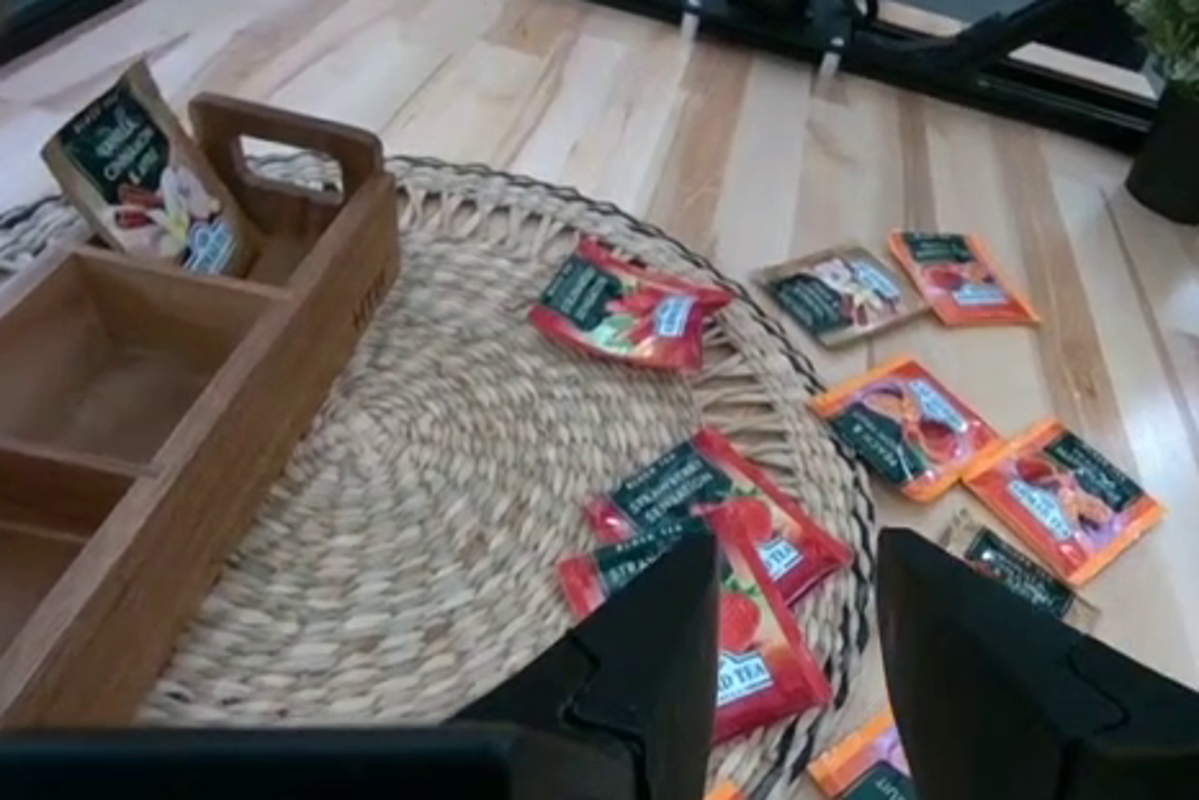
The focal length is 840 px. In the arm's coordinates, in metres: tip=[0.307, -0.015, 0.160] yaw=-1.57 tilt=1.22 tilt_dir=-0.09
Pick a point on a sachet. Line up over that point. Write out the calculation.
Sachet: pixel (132, 165)
Spot straight below the gripper: below the picture
Gap right in the picture ~ -0.195 m
Gap up in the picture ~ 0.190 m
Picture right, in the arm's axes = (cos(yaw), sin(yaw)) = (cos(-1.57), sin(-1.57)) = (0.001, -1.000)
Picture up, in the arm's axes = (-sin(yaw), cos(yaw)) = (1.000, 0.001)
Move = gap right * picture right + gap up * picture up = -0.195 * (0.001, -1.000) + 0.190 * (1.000, 0.001) = (0.190, 0.195) m
Target = tip + move = (0.307, -0.015) + (0.190, 0.195) = (0.497, 0.180) m
Length of the move = sqrt(0.190**2 + 0.195**2) = 0.272 m
Lined up before moving (within 0.02 m)? 0.272 >= 0.02, so no
